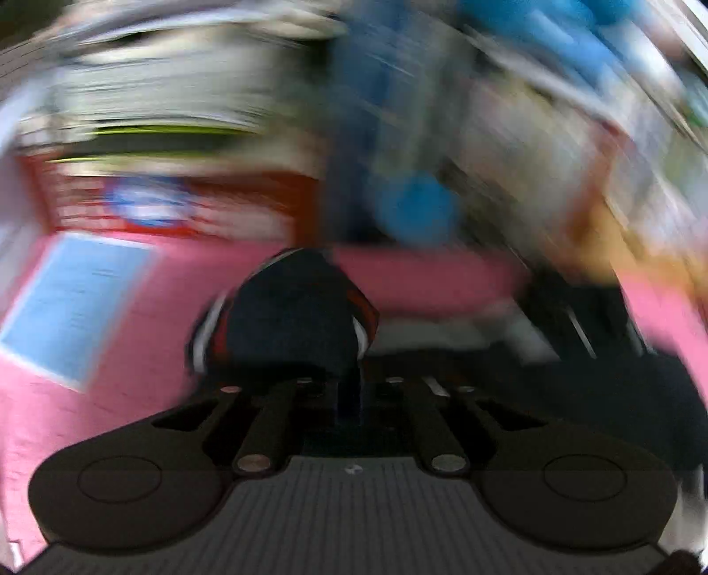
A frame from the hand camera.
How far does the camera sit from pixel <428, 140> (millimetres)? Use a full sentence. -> Seen from the camera, pixel <428, 140> lies at a depth of 247 millimetres.
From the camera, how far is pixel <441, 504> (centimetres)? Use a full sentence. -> Pixel <441, 504> lies at roughly 4.6 centimetres from the camera.
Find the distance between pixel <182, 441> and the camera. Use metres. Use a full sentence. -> Pixel <182, 441> appears at a camera distance of 0.060 metres.
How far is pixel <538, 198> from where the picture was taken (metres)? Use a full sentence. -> The range from the camera to pixel <538, 198> is 0.290 metres.
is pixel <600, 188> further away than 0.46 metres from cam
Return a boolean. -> false
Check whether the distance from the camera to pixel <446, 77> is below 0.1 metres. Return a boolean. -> false
